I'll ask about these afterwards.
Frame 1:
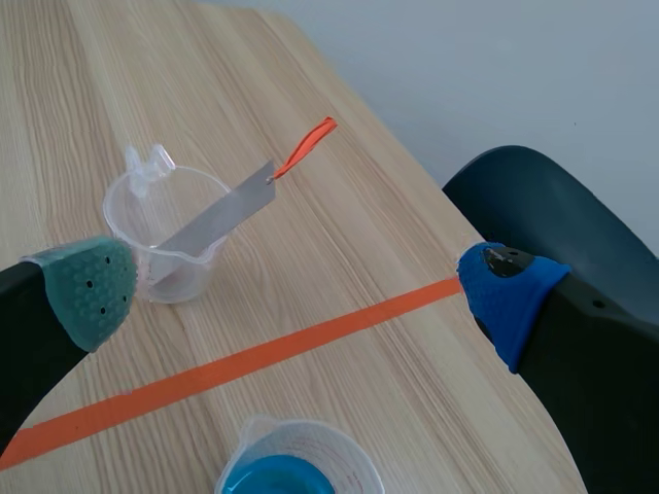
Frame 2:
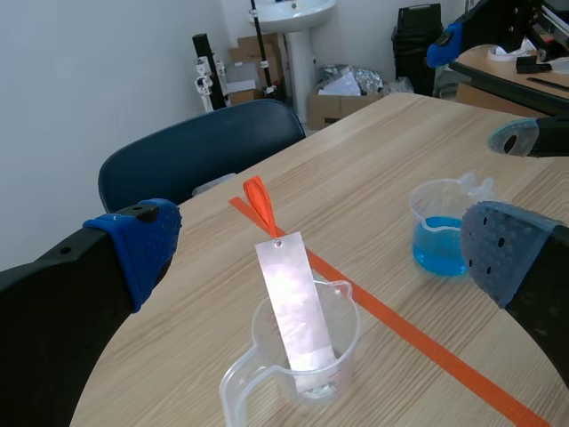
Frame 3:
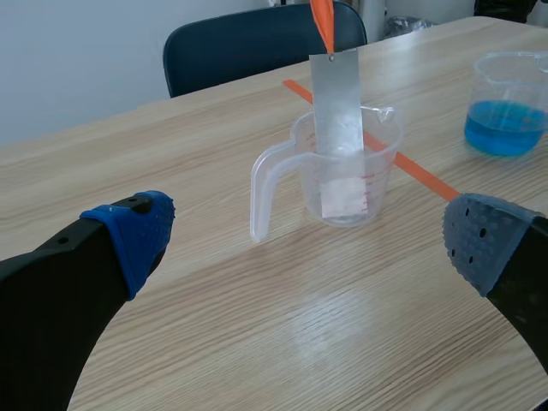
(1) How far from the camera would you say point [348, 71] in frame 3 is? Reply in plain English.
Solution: 30.8 centimeters.
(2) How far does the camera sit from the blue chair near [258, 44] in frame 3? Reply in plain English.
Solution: The depth is 73.0 centimeters.
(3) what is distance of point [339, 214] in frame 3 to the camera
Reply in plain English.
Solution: Looks like 29.8 centimeters.
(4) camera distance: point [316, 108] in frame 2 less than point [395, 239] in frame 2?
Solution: no
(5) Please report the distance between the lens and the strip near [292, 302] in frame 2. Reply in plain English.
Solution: It's about 32.9 centimeters away.
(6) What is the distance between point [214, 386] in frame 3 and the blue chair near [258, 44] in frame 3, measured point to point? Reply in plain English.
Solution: That's roughly 70.0 centimeters.
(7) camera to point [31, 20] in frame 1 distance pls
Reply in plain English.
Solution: Its depth is about 53.2 centimeters.
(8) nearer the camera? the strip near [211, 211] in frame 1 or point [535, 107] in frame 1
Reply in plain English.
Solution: Looks like the strip near [211, 211] in frame 1.
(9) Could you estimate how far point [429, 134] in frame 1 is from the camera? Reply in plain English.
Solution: Looks like 113.2 centimeters.
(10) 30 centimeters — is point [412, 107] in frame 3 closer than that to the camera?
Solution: no
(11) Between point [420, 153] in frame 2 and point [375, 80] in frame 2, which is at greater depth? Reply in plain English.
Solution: Probably point [375, 80] in frame 2.
